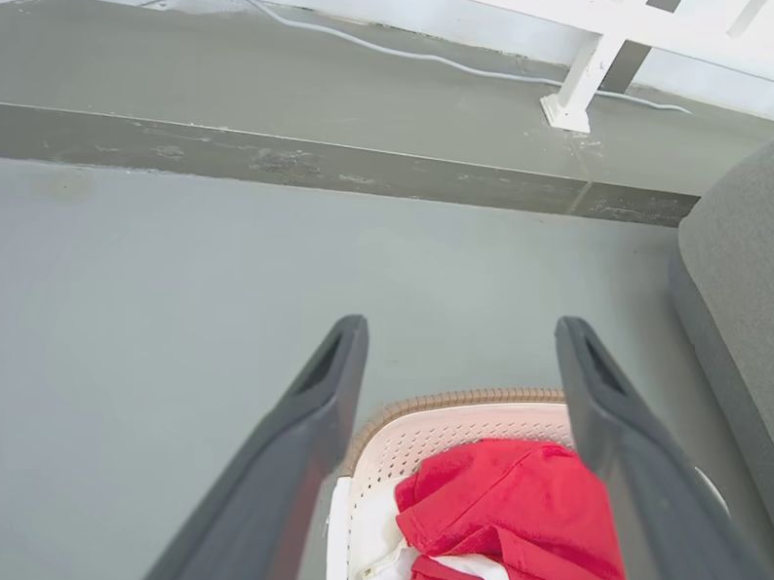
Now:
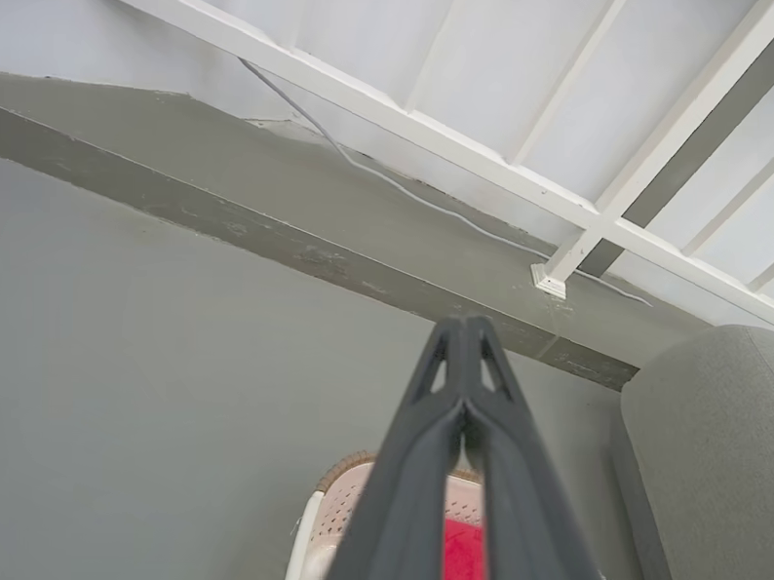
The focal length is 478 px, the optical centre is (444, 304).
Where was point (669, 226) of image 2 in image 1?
[704, 2]
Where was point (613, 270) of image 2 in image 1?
[639, 78]
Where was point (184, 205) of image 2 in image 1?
[97, 140]
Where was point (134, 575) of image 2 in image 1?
out of view
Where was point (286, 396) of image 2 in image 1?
[290, 340]
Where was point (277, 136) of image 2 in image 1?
[185, 15]
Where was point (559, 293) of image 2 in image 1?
[581, 127]
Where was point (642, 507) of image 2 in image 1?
[724, 363]
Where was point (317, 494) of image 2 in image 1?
[341, 481]
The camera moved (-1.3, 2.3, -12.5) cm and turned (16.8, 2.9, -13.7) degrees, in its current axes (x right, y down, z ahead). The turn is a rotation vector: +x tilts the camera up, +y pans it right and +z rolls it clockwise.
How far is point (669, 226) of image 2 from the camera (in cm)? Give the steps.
In image 1: (704, 2)
Lens distortion: too large to triangulate
Depth: about 111.8 cm
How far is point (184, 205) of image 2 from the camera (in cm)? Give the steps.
In image 1: (97, 140)
Lens distortion: too large to triangulate
Depth: about 68.6 cm
